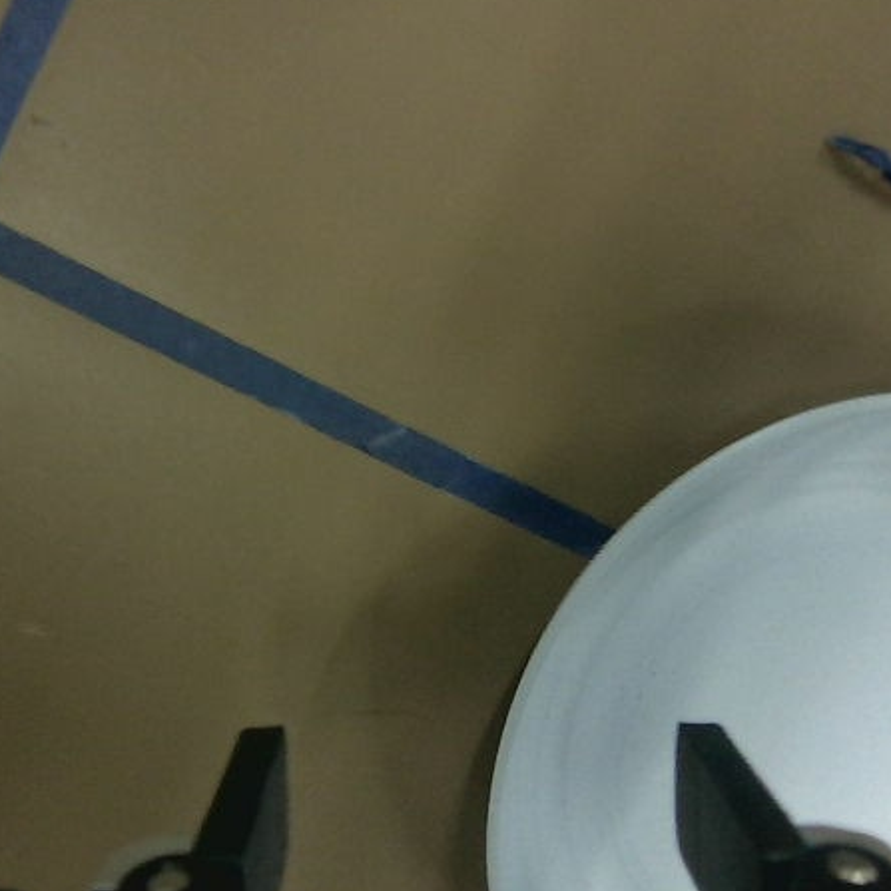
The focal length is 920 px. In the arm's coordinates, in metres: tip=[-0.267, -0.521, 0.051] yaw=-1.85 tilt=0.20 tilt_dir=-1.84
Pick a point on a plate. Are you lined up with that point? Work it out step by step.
Plate: at (824, 596)
Where the gripper would land: (404, 645)
Error right in the picture ≈ 0.111 m
Error up in the picture ≈ 0.004 m
Picture right, in the arm's axes = (cos(yaw), sin(yaw)) = (cos(-1.85), sin(-1.85)) = (-0.276, -0.961)
Picture up, in the arm's axes = (-sin(yaw), cos(yaw)) = (0.961, -0.276)
Move = error right × picture right + error up × picture up = 0.111 × (-0.276, -0.961) + 0.004 × (0.961, -0.276) = (-0.027, -0.108) m
New position = tip + move = (-0.267, -0.521) + (-0.027, -0.108) = (-0.294, -0.629) m
Length of the move = √((-0.027)² + (-0.108)²) = 0.111 m
Lined up (within 0.02 m)? 0.111 ≥ 0.02, so no
